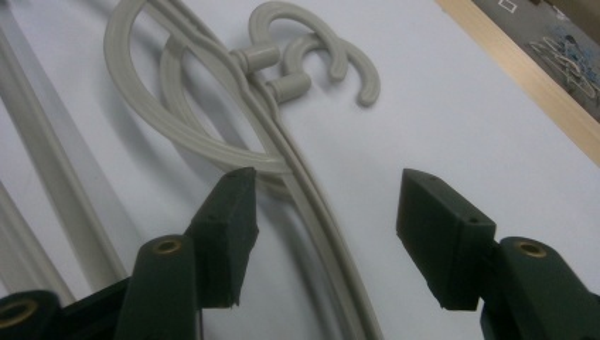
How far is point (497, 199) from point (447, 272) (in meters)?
0.14

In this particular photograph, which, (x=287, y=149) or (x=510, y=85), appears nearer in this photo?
(x=287, y=149)

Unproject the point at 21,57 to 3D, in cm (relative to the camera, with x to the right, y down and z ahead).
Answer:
(-13.4, -5.4, 14.8)

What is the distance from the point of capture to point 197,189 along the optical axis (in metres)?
0.14

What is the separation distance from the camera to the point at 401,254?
0.508ft

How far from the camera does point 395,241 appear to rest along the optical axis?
6.19 inches

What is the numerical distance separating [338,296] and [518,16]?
87.26 inches

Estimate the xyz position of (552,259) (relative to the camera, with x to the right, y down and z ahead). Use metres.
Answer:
(0.052, 0.018, 0.062)

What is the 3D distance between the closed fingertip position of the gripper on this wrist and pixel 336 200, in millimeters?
48

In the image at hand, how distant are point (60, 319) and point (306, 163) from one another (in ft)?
0.37

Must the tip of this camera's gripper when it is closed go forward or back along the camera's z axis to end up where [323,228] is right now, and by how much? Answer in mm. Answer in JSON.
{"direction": "forward", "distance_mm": 29}

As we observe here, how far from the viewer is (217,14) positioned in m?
0.19

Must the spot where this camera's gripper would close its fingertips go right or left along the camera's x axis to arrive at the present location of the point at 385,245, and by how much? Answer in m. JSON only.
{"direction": "right", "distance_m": 0.035}

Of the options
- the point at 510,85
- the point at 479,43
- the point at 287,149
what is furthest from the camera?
the point at 479,43

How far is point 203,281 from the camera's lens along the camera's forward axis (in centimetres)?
6.9

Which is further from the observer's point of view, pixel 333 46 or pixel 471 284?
pixel 333 46

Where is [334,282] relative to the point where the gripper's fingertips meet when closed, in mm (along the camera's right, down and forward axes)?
(7, 44, 25)

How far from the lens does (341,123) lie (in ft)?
0.59

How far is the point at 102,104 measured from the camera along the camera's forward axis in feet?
0.49

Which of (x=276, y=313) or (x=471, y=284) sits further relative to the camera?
(x=276, y=313)

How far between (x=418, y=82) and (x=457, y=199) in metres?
0.16

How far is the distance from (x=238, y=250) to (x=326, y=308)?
0.248 feet

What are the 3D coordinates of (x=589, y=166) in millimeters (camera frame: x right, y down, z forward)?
(214, -3, 226)

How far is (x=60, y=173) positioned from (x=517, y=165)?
0.26m

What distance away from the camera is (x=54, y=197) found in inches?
4.94

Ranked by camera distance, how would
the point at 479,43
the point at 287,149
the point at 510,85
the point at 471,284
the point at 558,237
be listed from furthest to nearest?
the point at 479,43, the point at 510,85, the point at 558,237, the point at 287,149, the point at 471,284

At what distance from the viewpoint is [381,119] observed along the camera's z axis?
0.627 feet
